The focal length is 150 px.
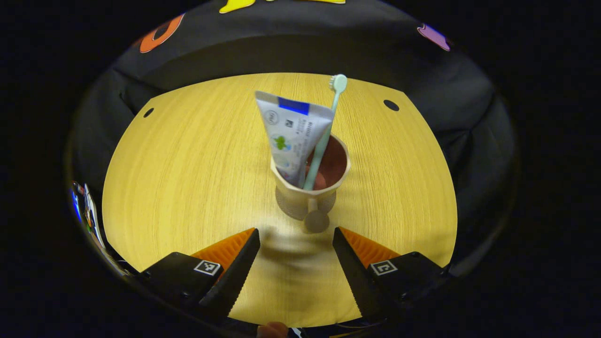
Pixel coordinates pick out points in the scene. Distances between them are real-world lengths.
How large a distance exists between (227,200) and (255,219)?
62 millimetres

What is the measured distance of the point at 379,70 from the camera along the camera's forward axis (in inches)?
11.77

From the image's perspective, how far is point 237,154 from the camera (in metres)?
0.258

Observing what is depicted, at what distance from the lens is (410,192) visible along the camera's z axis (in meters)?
0.241

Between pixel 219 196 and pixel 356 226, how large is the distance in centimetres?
22.6

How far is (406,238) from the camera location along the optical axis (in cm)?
18.1

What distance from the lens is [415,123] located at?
0.330m

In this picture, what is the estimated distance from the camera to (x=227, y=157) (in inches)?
10.07

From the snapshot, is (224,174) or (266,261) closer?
(266,261)

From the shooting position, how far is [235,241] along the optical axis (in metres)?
0.112

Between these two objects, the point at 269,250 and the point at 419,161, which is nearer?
the point at 269,250

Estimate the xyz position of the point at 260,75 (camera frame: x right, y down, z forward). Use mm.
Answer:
(-117, -332, 353)

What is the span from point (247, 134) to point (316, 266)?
0.951 ft

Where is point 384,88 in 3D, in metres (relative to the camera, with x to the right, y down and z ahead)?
(0.285, -0.320, 0.366)

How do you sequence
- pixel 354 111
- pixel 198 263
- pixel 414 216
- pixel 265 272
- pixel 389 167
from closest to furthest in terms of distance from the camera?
pixel 198 263 < pixel 265 272 < pixel 414 216 < pixel 389 167 < pixel 354 111

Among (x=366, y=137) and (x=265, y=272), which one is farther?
(x=366, y=137)

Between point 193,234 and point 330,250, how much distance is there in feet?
0.723

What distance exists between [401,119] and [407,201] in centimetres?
26.2

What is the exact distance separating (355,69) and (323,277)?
54.9 cm

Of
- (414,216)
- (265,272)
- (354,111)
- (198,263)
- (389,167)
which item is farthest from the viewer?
(354,111)

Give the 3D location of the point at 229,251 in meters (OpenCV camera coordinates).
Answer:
(-0.055, 0.071, 0.095)

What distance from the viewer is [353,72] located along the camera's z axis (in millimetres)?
330

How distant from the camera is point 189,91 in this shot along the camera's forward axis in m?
0.336
